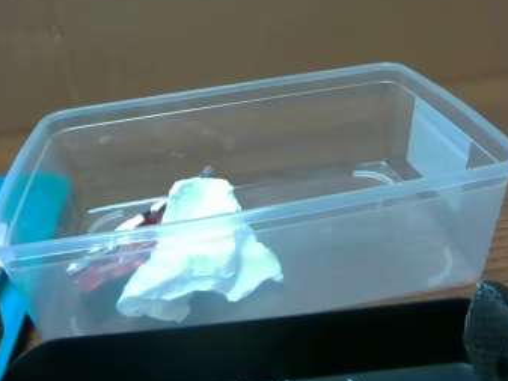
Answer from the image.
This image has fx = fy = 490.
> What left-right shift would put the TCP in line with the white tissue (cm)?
Close to 0.9 centimeters to the left.
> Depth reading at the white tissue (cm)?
28.6 centimeters from the camera.
